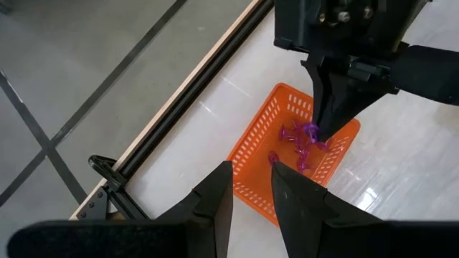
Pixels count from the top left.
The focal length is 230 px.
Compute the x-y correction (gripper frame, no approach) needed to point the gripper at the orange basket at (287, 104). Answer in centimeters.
It's 6.9 centimeters to the right and 2.2 centimeters down.
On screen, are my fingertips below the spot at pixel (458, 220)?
No.
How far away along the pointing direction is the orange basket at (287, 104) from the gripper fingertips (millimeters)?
228 millimeters ahead.
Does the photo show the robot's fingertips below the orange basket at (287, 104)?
Yes.
